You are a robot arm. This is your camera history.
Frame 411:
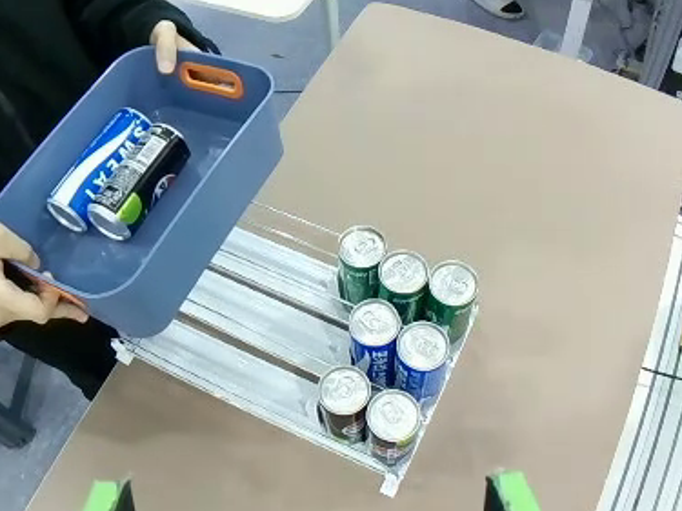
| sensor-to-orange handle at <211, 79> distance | 66.1 cm |
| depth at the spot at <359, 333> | 63.4 cm |
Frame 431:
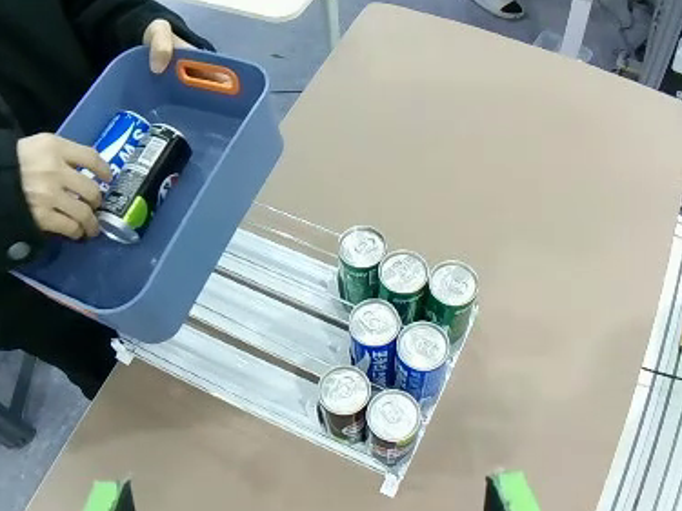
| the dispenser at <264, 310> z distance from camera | 80.3 cm |
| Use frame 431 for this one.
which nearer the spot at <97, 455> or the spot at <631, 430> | the spot at <97, 455> |
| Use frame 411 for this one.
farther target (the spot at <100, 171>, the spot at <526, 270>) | the spot at <526, 270> |
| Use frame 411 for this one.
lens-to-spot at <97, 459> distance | 71.6 cm |
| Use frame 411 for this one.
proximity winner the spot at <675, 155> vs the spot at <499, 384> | the spot at <499, 384> |
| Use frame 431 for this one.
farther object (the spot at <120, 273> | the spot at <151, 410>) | the spot at <151, 410> |
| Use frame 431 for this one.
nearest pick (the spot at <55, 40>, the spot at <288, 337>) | the spot at <55, 40> |
